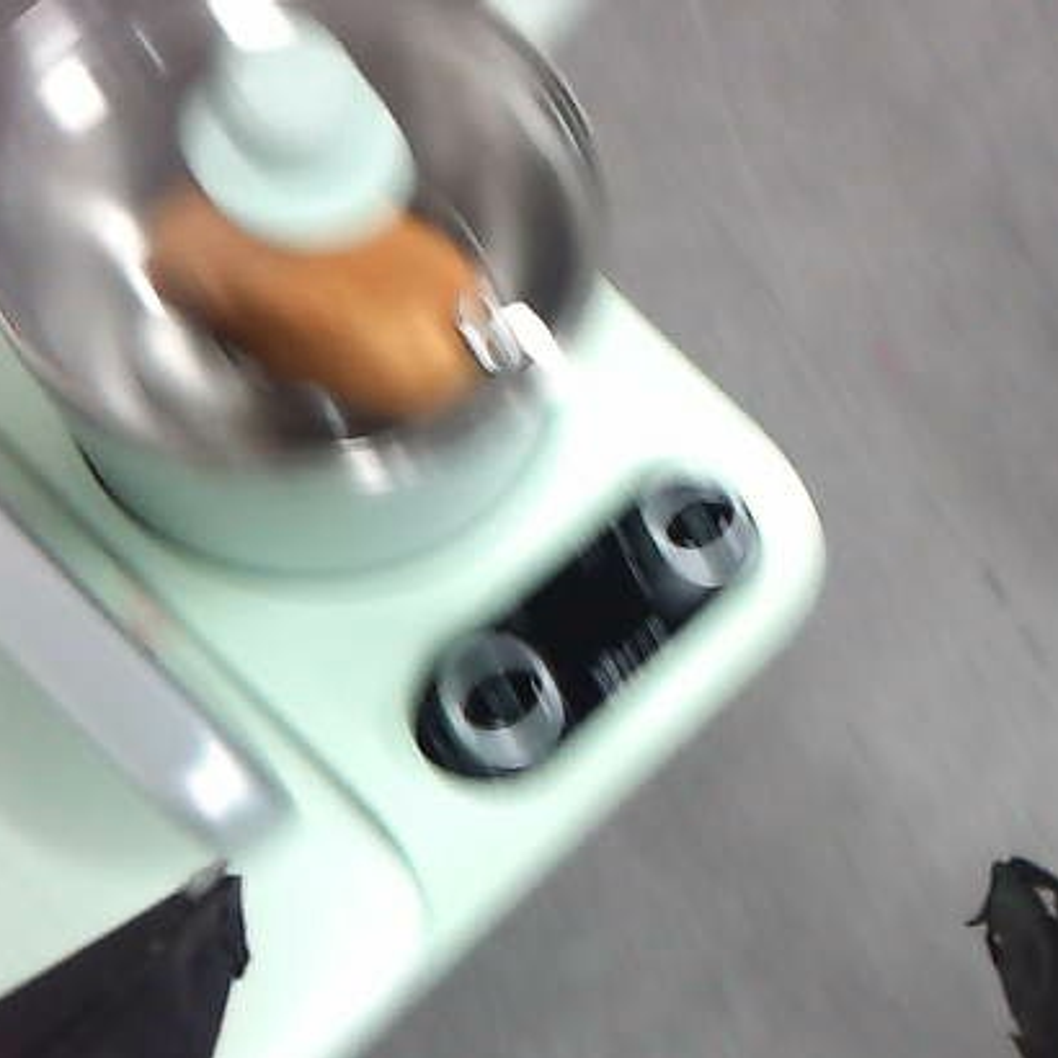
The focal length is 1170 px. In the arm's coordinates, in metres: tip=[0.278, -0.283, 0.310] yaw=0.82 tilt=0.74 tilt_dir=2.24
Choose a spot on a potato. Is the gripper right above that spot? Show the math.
Potato: at (321, 305)
Going straight down, the gripper lands at: (508, 1023)
Gap right in the picture ~ -0.059 m
Gap up in the picture ~ 0.164 m
Picture right, in the arm's axes = (cos(yaw), sin(yaw)) = (cos(0.82), sin(0.82)) = (0.682, 0.731)
Picture up, in the arm's axes = (-sin(yaw), cos(yaw)) = (-0.731, 0.682)
Move = gap right * picture right + gap up * picture up = -0.059 * (0.682, 0.731) + 0.164 * (-0.731, 0.682) = (-0.160, 0.069) m
Target = tip + move = (0.278, -0.283) + (-0.160, 0.069) = (0.118, -0.214) m
Length of the move = sqrt((-0.160)**2 + 0.069**2) = 0.174 m
Lined up (within 0.02 m)? 0.174 >= 0.02, so no
